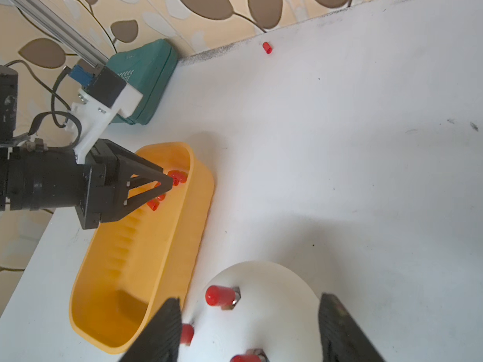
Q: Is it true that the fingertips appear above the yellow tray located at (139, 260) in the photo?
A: No.
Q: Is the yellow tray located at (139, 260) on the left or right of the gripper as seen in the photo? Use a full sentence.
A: To center on the yellow tray located at (139, 260), the arm must translate left.
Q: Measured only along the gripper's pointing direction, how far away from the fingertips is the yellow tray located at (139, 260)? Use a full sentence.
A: The yellow tray located at (139, 260) lies ahead of the gripper tips, along the gripper axis, by 24.3 centimetres.
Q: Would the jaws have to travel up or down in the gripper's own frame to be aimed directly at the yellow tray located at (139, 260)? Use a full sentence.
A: In the gripper's frame, the vertical direction toward the yellow tray located at (139, 260) is down.
